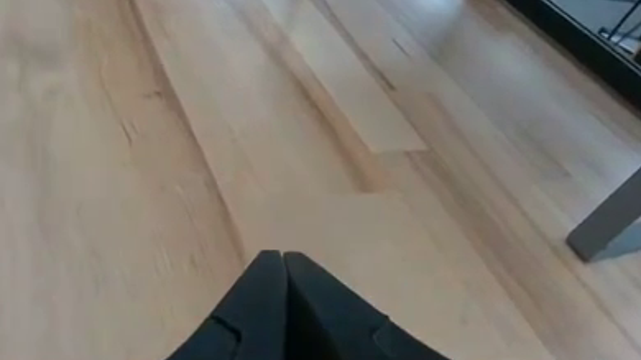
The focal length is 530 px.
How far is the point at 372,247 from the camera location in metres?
0.24

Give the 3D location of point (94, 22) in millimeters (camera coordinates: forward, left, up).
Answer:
(277, 124, 87)

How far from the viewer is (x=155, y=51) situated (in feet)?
0.92

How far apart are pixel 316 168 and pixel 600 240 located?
0.14 meters

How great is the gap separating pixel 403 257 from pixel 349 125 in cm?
8.8

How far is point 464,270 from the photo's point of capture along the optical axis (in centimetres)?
24.9

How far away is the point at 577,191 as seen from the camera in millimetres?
338

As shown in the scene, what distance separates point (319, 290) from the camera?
85 millimetres

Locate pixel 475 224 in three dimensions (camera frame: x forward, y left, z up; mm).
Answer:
(277, -75, -22)

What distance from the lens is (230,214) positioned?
218mm

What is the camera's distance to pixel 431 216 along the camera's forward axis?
0.27 metres

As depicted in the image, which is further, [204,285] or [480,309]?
[480,309]

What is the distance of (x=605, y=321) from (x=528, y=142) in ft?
0.43

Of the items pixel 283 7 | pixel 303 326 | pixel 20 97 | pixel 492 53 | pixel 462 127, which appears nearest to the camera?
pixel 303 326

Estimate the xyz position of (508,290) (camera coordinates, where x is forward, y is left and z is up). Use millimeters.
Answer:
(252, -82, -49)

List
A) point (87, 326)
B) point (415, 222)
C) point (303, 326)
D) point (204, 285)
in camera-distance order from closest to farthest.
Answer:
point (303, 326) < point (87, 326) < point (204, 285) < point (415, 222)

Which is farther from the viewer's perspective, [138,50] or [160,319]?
[138,50]

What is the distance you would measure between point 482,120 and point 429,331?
7.20 inches

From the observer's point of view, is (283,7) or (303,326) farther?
(283,7)

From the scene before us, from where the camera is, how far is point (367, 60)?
1.187 ft

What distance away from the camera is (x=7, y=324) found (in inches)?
5.91

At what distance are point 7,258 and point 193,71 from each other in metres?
0.15

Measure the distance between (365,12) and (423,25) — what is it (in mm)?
51
